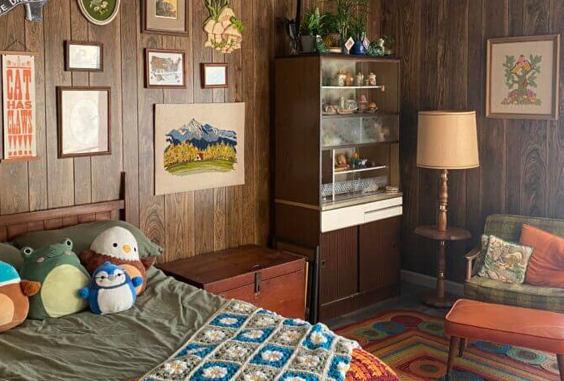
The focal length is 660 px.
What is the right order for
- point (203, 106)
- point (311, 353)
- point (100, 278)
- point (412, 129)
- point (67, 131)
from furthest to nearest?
point (412, 129), point (203, 106), point (67, 131), point (100, 278), point (311, 353)

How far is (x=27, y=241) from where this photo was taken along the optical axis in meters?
3.56

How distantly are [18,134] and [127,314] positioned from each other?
1.25 m

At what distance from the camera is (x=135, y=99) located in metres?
4.14

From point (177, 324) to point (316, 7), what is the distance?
2945 mm

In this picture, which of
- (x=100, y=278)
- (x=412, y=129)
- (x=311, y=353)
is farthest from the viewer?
(x=412, y=129)

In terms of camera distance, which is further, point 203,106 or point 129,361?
point 203,106

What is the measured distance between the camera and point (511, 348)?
4442mm

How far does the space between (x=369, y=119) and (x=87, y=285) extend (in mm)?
2829

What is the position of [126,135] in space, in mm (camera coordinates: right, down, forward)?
(-981, -349, 4115)

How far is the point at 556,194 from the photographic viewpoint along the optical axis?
4.89m

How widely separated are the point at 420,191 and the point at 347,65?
1.27 metres

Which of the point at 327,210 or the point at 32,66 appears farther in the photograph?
the point at 327,210

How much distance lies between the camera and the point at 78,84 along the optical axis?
3.85 meters

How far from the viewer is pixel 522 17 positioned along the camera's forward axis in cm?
493

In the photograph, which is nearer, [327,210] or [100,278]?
[100,278]

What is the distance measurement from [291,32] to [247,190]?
122 cm

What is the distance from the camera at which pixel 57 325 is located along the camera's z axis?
3.00 m

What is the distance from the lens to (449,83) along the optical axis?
213 inches

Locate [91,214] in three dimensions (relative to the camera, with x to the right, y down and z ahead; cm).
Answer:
(-116, 14, 397)

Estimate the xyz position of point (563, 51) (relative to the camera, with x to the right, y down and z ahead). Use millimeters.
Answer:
(2001, -989, 4745)

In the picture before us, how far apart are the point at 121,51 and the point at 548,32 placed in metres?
3.04

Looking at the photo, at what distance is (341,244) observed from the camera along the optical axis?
494 centimetres
